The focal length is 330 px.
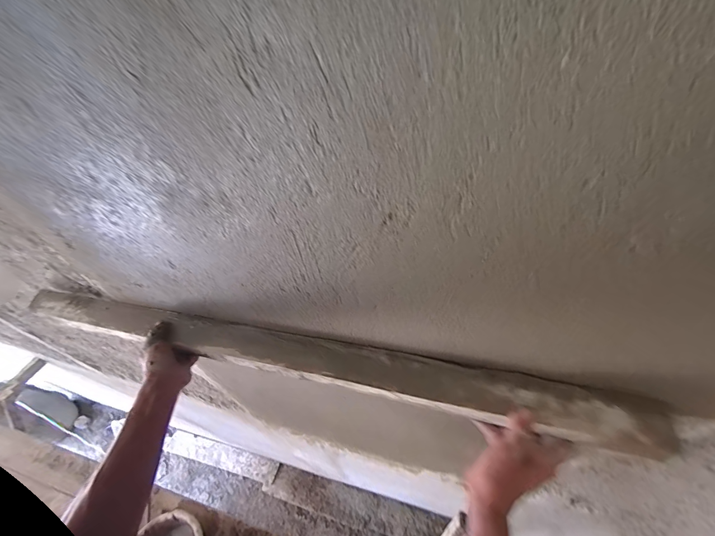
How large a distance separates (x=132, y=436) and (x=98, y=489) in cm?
6.2

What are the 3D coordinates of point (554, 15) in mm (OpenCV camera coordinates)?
(86, -110, 143)

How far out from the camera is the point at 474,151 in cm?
20.2

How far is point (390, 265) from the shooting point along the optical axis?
0.315m

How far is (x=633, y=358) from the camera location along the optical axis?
322 mm

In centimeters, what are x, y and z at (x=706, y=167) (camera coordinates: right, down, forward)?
(18.5, -5.3, 17.4)

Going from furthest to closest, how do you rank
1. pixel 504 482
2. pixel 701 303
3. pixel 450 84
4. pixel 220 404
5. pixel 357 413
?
pixel 220 404 → pixel 357 413 → pixel 504 482 → pixel 701 303 → pixel 450 84

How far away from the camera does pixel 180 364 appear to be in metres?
0.535

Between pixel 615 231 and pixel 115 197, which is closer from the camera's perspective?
pixel 615 231

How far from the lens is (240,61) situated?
7.74 inches

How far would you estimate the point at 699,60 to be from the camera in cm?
14.1

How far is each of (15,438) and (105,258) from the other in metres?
1.570

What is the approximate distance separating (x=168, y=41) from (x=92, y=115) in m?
0.133

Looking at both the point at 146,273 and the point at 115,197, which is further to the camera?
the point at 146,273

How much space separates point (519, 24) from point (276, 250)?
26.7 centimetres

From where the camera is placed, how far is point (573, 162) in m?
0.191

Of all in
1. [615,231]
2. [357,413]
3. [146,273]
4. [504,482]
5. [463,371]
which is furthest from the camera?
[357,413]

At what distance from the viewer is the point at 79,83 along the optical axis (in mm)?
247

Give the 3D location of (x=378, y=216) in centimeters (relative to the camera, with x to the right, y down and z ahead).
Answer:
(1.7, -4.2, 26.7)

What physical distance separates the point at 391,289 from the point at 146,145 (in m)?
0.256

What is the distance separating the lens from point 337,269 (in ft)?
1.127

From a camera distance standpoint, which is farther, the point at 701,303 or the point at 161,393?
the point at 161,393

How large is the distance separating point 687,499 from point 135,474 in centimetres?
114.7
